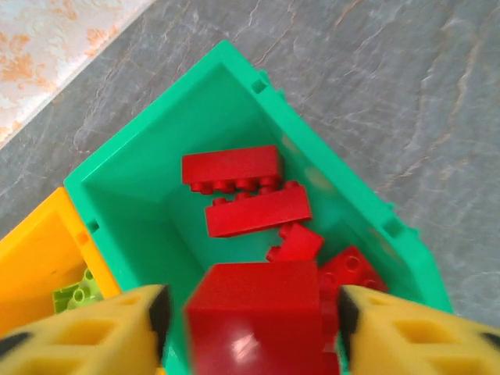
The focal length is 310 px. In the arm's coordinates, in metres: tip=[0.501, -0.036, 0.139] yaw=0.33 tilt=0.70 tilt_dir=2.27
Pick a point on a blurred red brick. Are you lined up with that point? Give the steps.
Blurred red brick: pixel (258, 300)
Going straight down, the gripper lands at: (254, 299)
Offset right in the image ≈ 0.003 m
Offset up in the image ≈ 0.000 m
Image right, in the arm's axes = (cos(yaw), sin(yaw)) = (cos(0.33), sin(0.33)) = (0.946, 0.324)
Image up, in the arm's axes = (-sin(yaw), cos(yaw)) = (-0.324, 0.946)
Move = offset right * image right + offset up * image up = 0.003 * (0.946, 0.324) + 0.000 * (-0.324, 0.946) = (0.003, 0.001) m
Goal = tip + move = (0.501, -0.036) + (0.003, 0.001) = (0.504, -0.035) m
Distance to move = sqrt(0.003^2 + 0.001^2) = 0.003 m
Lined up (within 0.02 m)? 0.003 < 0.02, so yes
